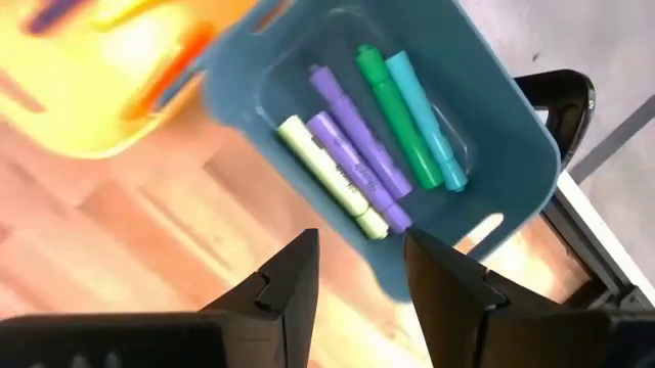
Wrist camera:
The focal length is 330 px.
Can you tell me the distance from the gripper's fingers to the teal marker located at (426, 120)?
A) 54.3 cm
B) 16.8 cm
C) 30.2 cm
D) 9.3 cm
B
